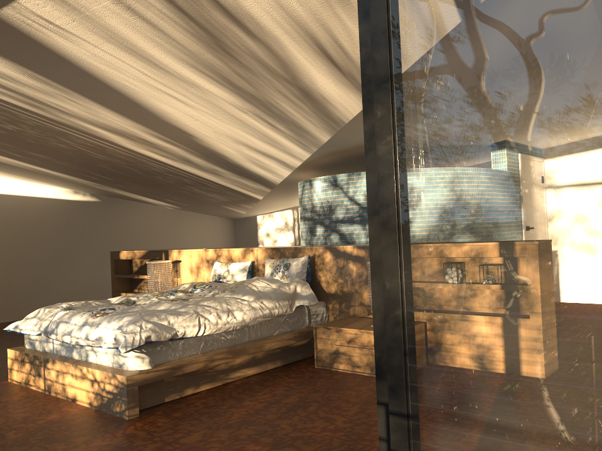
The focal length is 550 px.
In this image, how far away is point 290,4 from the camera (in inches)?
116

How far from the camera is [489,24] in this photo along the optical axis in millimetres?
1114

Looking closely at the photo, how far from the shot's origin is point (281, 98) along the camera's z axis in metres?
4.38

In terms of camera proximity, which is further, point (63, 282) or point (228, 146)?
point (63, 282)

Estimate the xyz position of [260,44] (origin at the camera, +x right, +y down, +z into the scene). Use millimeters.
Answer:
(-246, -1124, 3448)

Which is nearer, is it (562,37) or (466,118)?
(562,37)

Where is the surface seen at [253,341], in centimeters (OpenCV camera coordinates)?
(-38, 92, 444)

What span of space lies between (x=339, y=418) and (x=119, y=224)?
24.3 ft

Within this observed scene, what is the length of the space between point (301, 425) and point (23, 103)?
3682mm

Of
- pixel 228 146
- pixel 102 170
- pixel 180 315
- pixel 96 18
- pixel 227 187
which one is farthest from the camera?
pixel 227 187

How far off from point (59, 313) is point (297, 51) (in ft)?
8.96

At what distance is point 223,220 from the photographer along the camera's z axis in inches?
453

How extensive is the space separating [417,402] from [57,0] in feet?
9.64

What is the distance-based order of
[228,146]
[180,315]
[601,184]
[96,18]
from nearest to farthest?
[601,184] < [96,18] < [180,315] < [228,146]

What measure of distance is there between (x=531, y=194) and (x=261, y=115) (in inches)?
155

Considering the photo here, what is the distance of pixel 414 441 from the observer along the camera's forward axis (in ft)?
4.14

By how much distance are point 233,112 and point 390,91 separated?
3664mm

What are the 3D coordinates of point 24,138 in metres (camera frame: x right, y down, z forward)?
(-2.94, -0.93, 6.13)

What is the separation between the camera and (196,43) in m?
3.51

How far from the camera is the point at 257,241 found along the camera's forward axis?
1128cm

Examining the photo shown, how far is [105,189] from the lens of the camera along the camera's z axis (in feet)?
29.6

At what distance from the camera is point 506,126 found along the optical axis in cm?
110

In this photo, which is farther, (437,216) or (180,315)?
(180,315)
